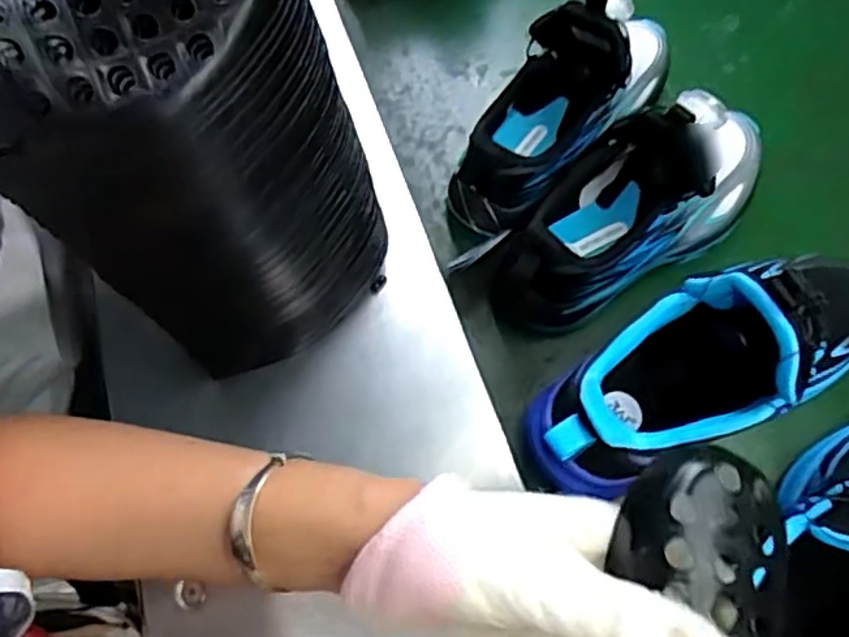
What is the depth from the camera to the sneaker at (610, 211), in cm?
47.7
